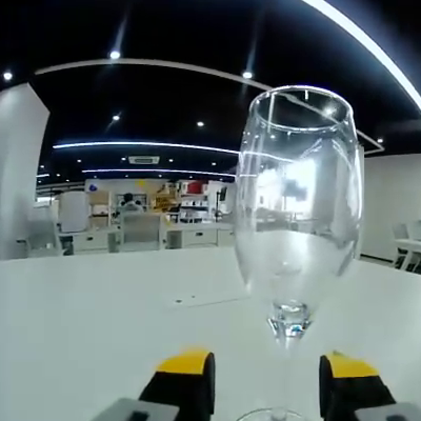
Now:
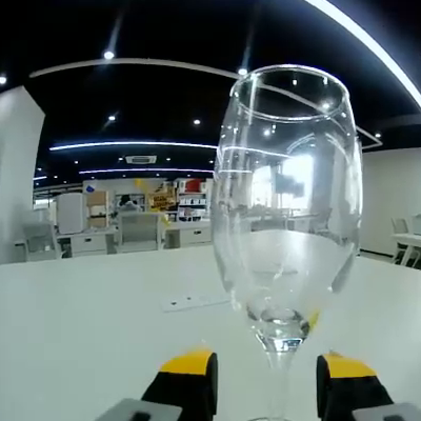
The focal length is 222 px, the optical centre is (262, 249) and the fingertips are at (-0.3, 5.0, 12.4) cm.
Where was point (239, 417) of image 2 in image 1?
[243, 407]
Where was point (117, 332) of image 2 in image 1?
[121, 327]
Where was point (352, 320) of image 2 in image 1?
[352, 320]
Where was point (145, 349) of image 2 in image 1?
[147, 347]
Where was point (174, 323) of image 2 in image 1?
[175, 321]
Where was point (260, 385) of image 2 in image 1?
[263, 378]
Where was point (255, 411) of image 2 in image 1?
[258, 401]
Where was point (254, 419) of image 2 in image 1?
[257, 409]
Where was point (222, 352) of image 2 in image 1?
[220, 349]
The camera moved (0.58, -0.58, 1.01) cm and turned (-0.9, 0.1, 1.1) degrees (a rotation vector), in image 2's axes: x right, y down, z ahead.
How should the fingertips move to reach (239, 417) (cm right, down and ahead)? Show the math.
Match in image 1: (243, 407)
Lens distortion: too large to triangulate
Depth by eye ≈ 15.0 cm
Right of the camera ≈ -2.0 cm
Down from the camera ≈ 14.4 cm
Offset = (right, down, depth) − fingertips = (-2.0, 14.4, 15.0) − (-0.3, 5.0, 12.4) = (-1.7, 9.4, 2.6) cm
Between the fingers? no
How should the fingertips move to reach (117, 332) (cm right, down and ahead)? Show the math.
Match in image 1: (121, 327)
Lens distortion: too large to triangulate
Depth by eye ≈ 26.0 cm
Right of the camera ≈ -21.4 cm
Down from the camera ≈ 12.2 cm
Offset = (right, down, depth) − fingertips = (-21.4, 12.2, 26.0) − (-0.3, 5.0, 12.4) = (-21.1, 7.2, 13.6) cm
Between the fingers? no
